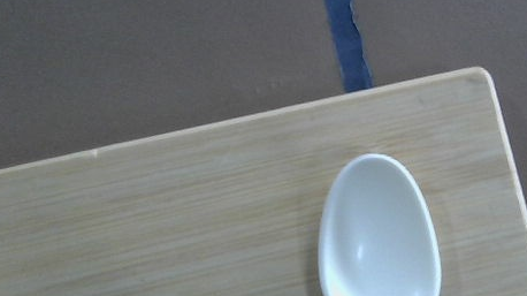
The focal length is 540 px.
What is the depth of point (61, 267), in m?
0.160
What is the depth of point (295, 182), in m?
0.167
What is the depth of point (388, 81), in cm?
18.2
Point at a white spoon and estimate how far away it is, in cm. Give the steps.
Pixel: (377, 247)
Opposite edges: (320, 281), (440, 281)
Size in pixels = 440 - 320 = 120 px
Real size ≈ 3.5 cm
Distance = focal length · real size / size in pixels = 540 · 3.5 / 120 = 15.8 cm
